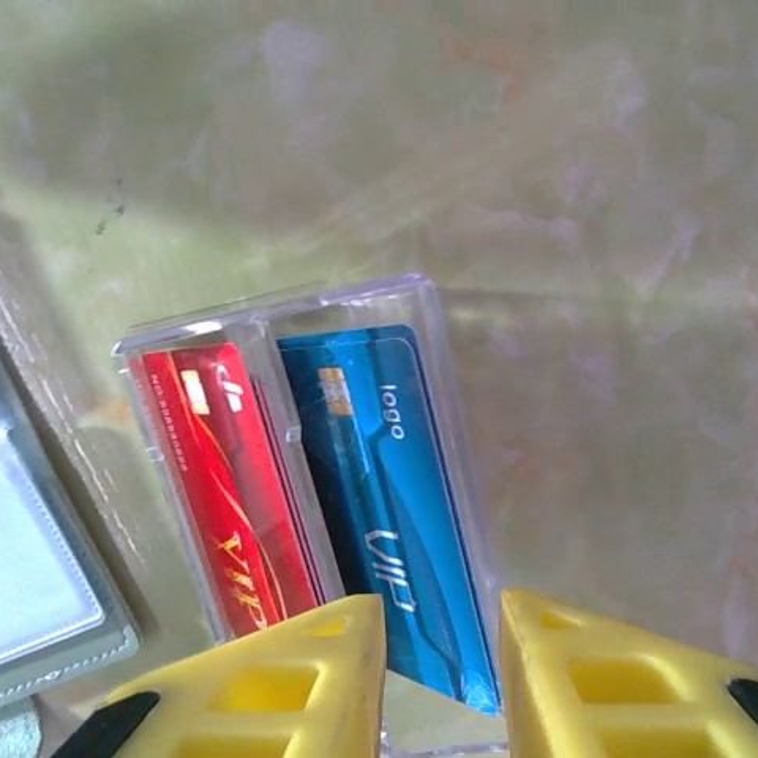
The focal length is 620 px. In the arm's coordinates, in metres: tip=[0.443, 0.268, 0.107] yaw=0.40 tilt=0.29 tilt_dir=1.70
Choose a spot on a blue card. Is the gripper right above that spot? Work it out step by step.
Blue card: pixel (375, 458)
Going straight down, the gripper lands at: (427, 532)
Offset right in the image ≈ -0.010 m
Offset up in the image ≈ 0.014 m
Image right, in the arm's axes = (cos(yaw), sin(yaw)) = (cos(0.40), sin(0.40)) = (0.921, 0.389)
Image up, in the arm's axes = (-sin(yaw), cos(yaw)) = (-0.389, 0.921)
Move = offset right × image right + offset up × image up = -0.010 × (0.921, 0.389) + 0.014 × (-0.389, 0.921) = (-0.015, 0.009) m
New position = tip + move = (0.443, 0.268) + (-0.015, 0.009) = (0.428, 0.277) m
Distance to move = √((-0.015)² + 0.009²) = 0.017 m
Lined up (within 0.02 m)? 0.017 < 0.02, so yes
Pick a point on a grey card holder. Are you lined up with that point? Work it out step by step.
Grey card holder: pixel (24, 615)
Going straight down, the gripper lands at: (427, 532)
Offset right in the image ≈ -0.114 m
Offset up in the image ≈ -0.040 m
Image right, in the arm's axes = (cos(yaw), sin(yaw)) = (cos(0.40), sin(0.40)) = (0.921, 0.389)
Image up, in the arm's axes = (-sin(yaw), cos(yaw)) = (-0.389, 0.921)
Move = offset right × image right + offset up × image up = -0.114 × (0.921, 0.389) + (-0.040) × (-0.389, 0.921) = (-0.089, -0.081) m
New position = tip + move = (0.443, 0.268) + (-0.089, -0.081) = (0.354, 0.187) m
Distance to move = √((-0.089)² + (-0.081)²) = 0.120 m
Lined up (within 0.02 m)? 0.120 ≥ 0.02, so no
